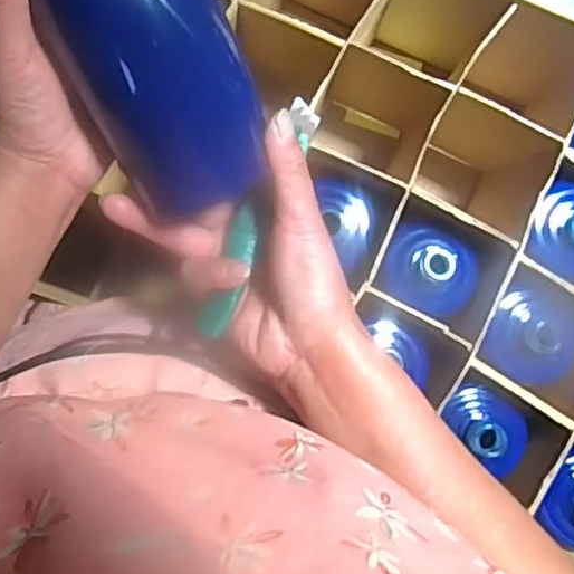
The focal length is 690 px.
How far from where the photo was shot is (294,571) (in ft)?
0.758

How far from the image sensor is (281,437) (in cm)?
30.2

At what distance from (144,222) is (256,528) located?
17.4cm

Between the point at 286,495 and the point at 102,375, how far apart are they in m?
0.163

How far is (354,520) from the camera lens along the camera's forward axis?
25.2cm

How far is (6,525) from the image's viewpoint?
202mm

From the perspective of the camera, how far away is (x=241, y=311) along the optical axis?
1.211ft

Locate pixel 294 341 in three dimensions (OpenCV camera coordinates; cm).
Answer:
(0.2, 2.5, 35.2)

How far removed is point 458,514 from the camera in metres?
0.353

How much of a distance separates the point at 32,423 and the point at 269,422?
10.6 cm

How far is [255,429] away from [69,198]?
0.154 meters

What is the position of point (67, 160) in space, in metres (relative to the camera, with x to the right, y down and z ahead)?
(-0.114, -0.066, 0.339)

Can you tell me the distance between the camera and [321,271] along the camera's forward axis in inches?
13.60

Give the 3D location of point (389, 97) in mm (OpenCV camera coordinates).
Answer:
(101, -194, 687)

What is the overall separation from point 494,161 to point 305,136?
368mm

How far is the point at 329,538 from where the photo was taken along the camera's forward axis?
24.1 cm

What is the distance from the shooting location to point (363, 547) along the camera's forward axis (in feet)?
0.785
